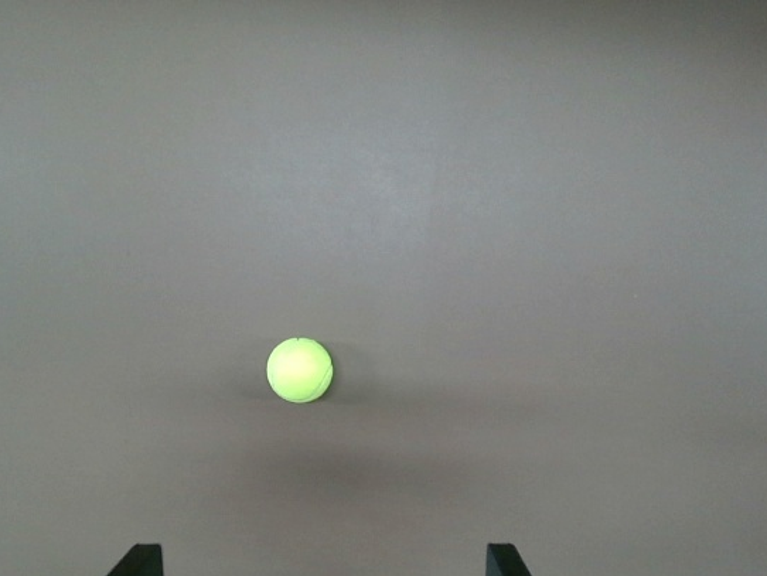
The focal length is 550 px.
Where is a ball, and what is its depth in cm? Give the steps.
Pixel: (297, 370)
Opposite edges: (266, 370), (333, 370)
Apparent size = 333 - 266 = 67 px
Physical size ≈ 6.5 cm
Distance = focal length * physical size / apparent size = 550 * 6.5 / 67 = 53.4 cm
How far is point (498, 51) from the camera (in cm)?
53.3
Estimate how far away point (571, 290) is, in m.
0.562
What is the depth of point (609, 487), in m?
0.587
